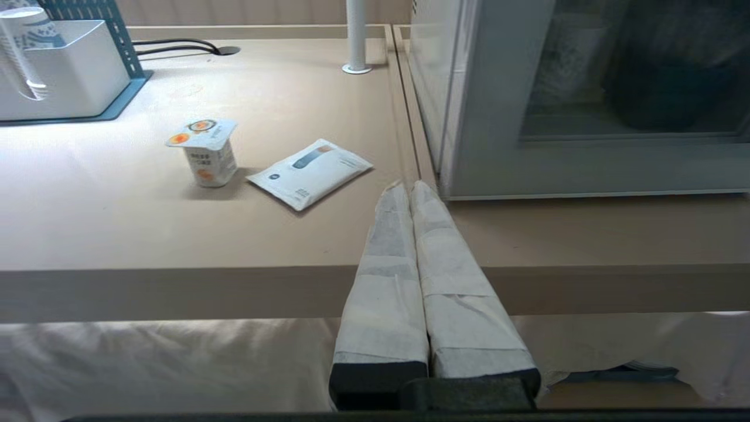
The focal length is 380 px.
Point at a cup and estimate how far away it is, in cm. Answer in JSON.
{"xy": [204, 151], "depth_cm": 41.6}
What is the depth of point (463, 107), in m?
0.341
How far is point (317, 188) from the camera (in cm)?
43.7
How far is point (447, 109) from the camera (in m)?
0.390
